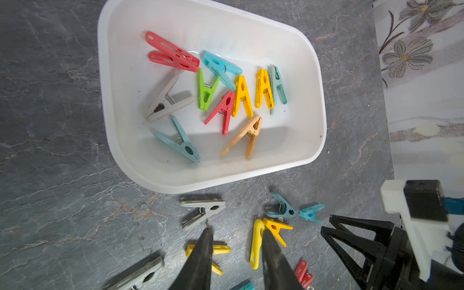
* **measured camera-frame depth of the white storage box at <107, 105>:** 11.4 cm.
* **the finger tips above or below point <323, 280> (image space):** Above.
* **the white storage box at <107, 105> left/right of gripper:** Left.
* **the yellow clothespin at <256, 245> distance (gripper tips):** 2.2 cm.
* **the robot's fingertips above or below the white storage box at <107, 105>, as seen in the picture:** Below.
